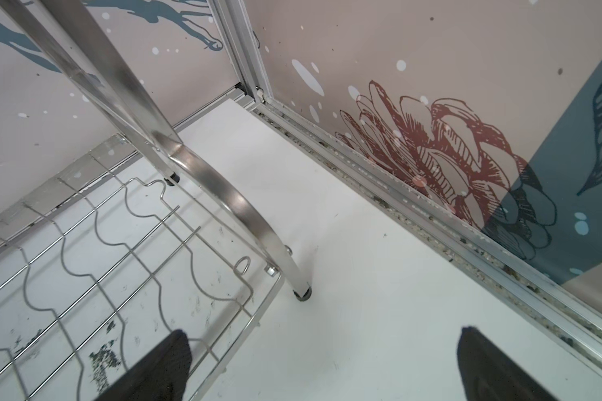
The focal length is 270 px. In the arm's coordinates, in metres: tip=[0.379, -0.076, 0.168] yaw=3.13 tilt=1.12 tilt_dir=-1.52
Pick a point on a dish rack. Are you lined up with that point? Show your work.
Dish rack: at (135, 249)
Spot straight below the gripper: (345, 378)
Offset right in the picture ≈ -0.233 m
Offset up in the picture ≈ 0.118 m
Picture right, in the arm's axes = (cos(yaw), sin(yaw)) = (cos(3.13), sin(3.13)) = (-1.000, 0.012)
Picture up, in the arm's axes = (-sin(yaw), cos(yaw)) = (-0.012, -1.000)
Move = offset right · picture right + offset up · picture up = -0.233 · (-1.000, 0.012) + 0.118 · (-0.012, -1.000) = (0.232, -0.121) m
New position = tip + move = (0.379, -0.076) + (0.232, -0.121) = (0.611, -0.197) m
Length of the move = √(0.232² + (-0.121)²) = 0.262 m
Lined up (within 0.02 m)? 0.262 ≥ 0.02, so no
